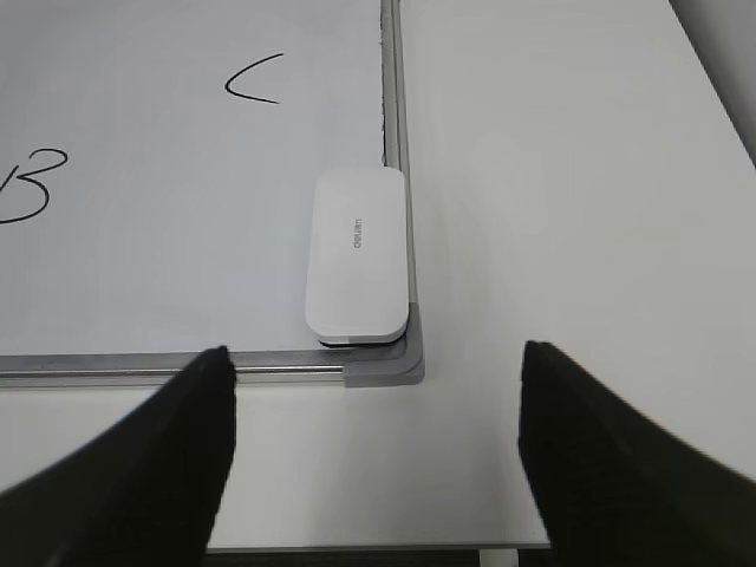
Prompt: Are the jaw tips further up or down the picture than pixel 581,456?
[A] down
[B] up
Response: B

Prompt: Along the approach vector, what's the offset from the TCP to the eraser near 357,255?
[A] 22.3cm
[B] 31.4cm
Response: A

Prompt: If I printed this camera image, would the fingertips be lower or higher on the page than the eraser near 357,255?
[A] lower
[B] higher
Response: A

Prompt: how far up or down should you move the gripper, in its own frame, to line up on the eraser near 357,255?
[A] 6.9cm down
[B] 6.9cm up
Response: A

